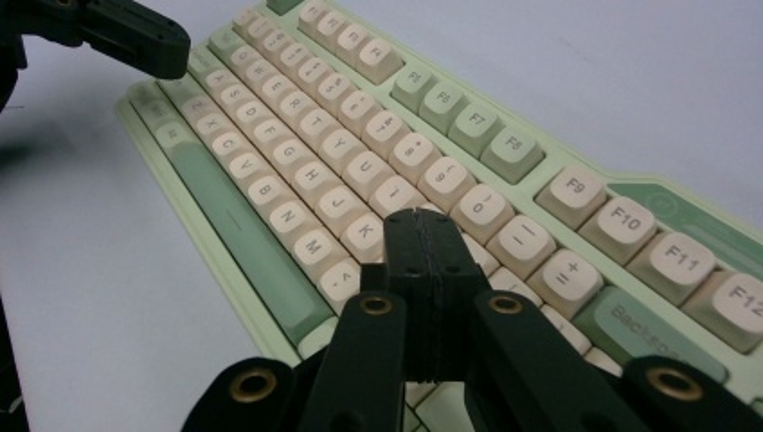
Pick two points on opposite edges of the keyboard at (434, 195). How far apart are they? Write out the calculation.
True size ≈ 25.1 cm
Opposite edges: (149, 166), (752, 228)
Size in pixels = sqrt((752 - 149)^2 + (228 - 166)^2) = 606 px
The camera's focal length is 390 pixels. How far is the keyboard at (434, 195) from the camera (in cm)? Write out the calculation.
Distance = focal length * true size / size in pixels = 390 * 25.1 / 606 = 16.2 cm
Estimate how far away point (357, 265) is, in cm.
14.5
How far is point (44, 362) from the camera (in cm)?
17.5
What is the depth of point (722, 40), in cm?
20.9
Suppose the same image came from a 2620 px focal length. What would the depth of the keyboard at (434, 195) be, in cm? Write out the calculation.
Distance = focal length * true size / size in pixels = 2620 * 25.1 / 606 = 108.5 cm
